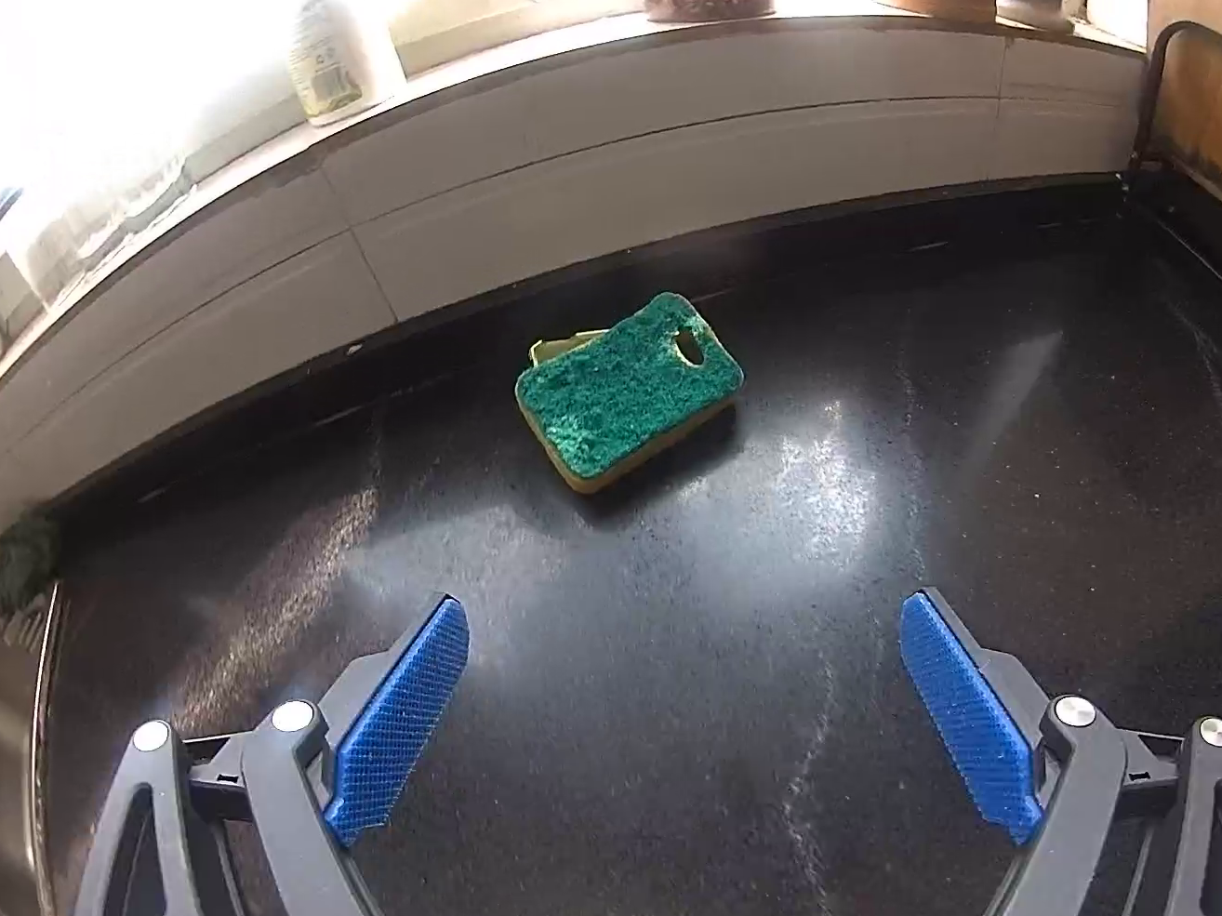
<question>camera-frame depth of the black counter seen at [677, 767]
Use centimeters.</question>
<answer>19.4 cm</answer>
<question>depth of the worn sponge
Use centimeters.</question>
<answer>26.7 cm</answer>
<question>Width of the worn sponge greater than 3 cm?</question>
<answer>yes</answer>
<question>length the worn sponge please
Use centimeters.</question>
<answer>9.9 cm</answer>
